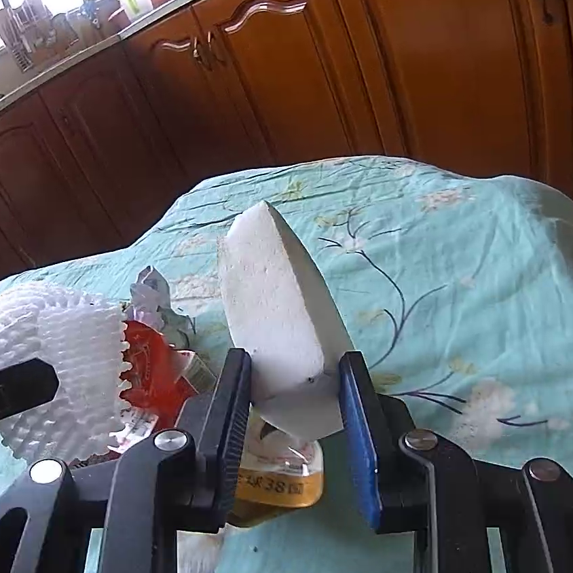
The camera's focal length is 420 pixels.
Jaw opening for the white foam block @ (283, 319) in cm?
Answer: A grasp on the white foam block @ (283, 319) requires a jaw opening of about 3.5 cm.
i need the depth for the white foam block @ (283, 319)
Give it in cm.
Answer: Seen from the camera, the white foam block @ (283, 319) lies at a depth of 12.5 cm.
